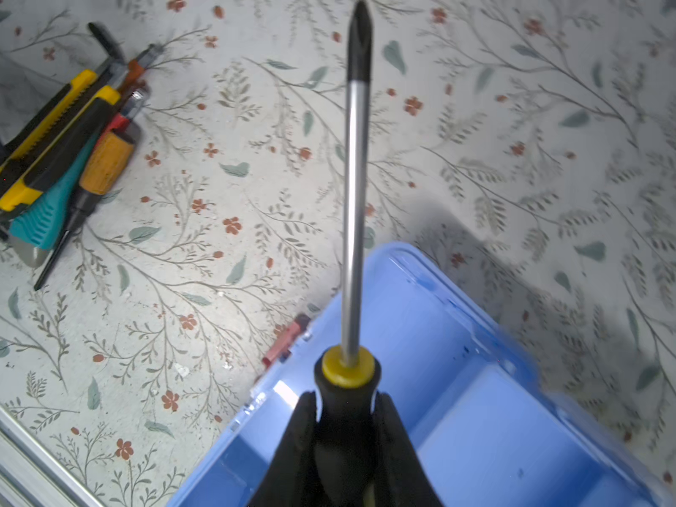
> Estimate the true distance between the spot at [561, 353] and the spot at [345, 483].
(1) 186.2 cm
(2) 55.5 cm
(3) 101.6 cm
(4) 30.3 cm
4
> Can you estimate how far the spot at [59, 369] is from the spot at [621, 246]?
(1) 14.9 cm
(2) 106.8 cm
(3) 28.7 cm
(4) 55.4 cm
4
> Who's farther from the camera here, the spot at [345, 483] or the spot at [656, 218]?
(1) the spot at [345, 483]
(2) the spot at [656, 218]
2
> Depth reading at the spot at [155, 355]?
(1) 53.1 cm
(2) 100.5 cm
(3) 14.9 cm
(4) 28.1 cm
4
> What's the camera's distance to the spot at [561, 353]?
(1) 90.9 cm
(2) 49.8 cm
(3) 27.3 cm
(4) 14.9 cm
3
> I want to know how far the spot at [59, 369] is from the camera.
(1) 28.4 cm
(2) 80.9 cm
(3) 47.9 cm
1
